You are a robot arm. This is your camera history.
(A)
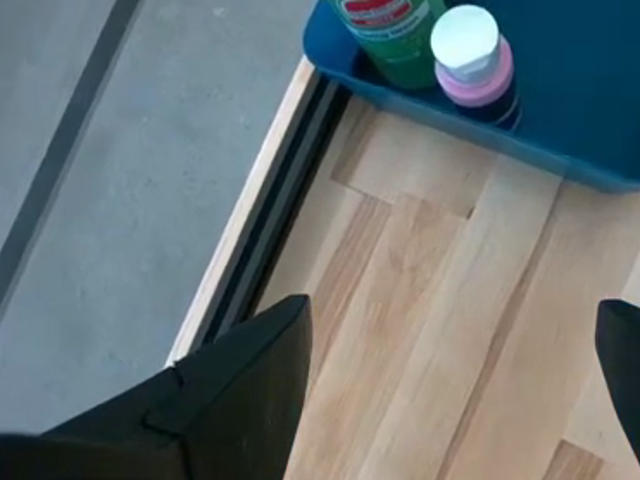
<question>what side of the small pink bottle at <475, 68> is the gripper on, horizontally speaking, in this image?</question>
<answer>left</answer>
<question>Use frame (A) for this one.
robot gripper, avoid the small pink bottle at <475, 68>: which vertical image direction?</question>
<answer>down</answer>
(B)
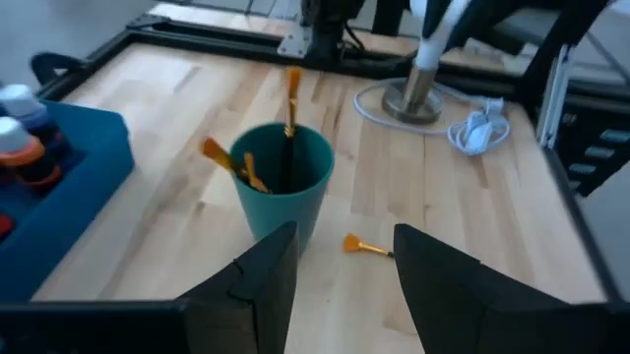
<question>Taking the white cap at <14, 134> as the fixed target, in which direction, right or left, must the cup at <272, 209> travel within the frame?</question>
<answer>left</answer>
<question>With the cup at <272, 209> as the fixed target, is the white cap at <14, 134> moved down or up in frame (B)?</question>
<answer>down</answer>
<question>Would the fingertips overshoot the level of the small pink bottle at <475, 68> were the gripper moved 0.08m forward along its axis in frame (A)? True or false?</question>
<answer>False.</answer>
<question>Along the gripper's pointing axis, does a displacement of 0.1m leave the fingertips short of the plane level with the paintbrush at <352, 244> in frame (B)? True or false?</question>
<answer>True.</answer>
